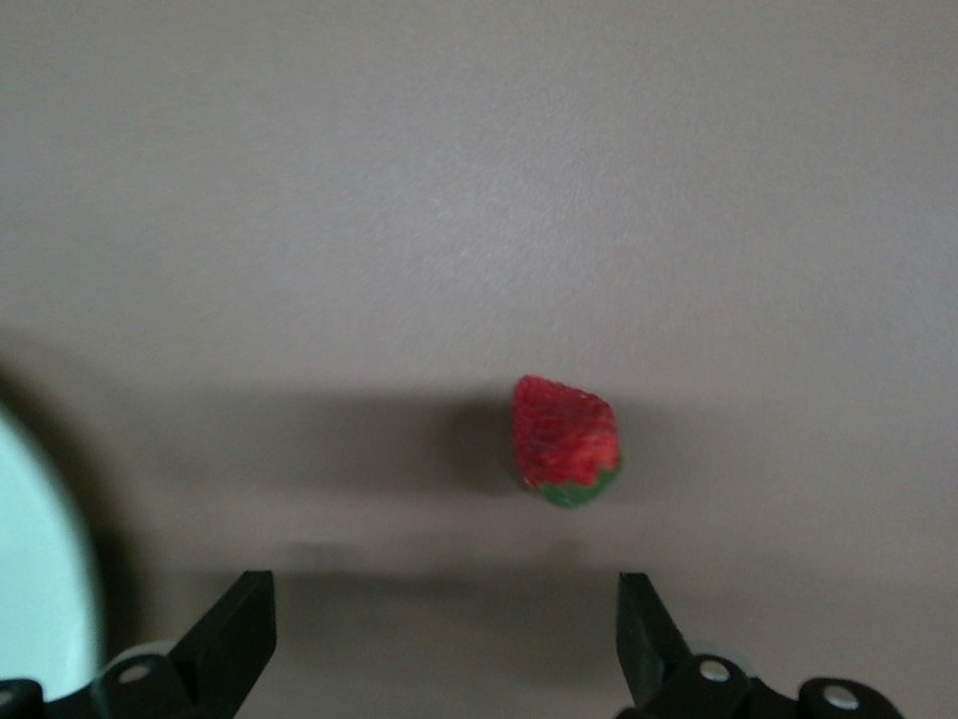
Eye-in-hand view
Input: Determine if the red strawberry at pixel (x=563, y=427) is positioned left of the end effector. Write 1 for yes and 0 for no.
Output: 0
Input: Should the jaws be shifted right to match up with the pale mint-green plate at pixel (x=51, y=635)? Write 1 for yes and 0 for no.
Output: 0
